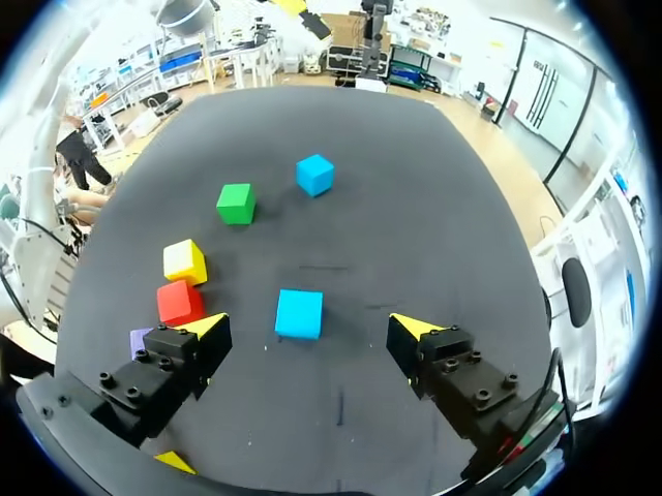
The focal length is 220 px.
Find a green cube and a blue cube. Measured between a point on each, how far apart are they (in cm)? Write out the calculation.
Green cube: at (235, 206), depth ≈ 19.3 cm
Blue cube: at (300, 307), depth ≈ 14.5 cm
Gap across the image ≈ 10.1 cm
Depth gap = 19.3 - 14.5 = 4.8 cm
Straight-line distance = √(gap across the image² + depth gap²) = √(10.1² + 4.8²) = 11.2 cm
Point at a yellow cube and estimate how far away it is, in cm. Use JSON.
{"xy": [182, 257], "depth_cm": 15.9}
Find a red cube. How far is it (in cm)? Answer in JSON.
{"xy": [178, 299], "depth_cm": 14.0}
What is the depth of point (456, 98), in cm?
292.7
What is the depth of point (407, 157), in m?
0.291
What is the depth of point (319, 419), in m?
0.124
